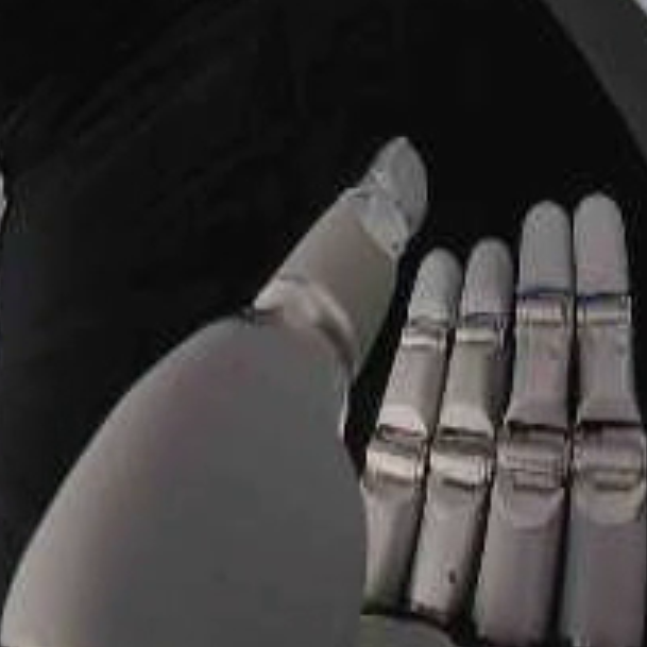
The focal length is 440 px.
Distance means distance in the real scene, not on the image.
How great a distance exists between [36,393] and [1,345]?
31.9 cm

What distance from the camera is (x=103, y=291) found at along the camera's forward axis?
107.7 cm

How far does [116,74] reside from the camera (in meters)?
1.290

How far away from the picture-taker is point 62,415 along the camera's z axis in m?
1.058

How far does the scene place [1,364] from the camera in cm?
124.8

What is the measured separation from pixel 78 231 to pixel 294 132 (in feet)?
2.432

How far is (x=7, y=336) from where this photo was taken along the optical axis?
1.262 meters

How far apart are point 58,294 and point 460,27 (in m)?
1.211

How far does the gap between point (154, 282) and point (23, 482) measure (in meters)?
0.688

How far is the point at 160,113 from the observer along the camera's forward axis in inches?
44.63

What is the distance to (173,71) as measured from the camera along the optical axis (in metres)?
1.154

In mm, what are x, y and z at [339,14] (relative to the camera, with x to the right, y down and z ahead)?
(39, -589, 942)

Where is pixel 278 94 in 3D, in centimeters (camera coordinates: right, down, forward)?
(-10.2, -42.9, 96.1)

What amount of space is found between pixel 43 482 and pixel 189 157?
2.741 feet

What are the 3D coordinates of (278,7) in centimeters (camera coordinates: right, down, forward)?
(-11.3, -66.3, 103.0)

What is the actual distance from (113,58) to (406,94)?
40.14 inches

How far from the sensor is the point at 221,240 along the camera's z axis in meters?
0.930

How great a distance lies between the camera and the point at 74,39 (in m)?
1.146
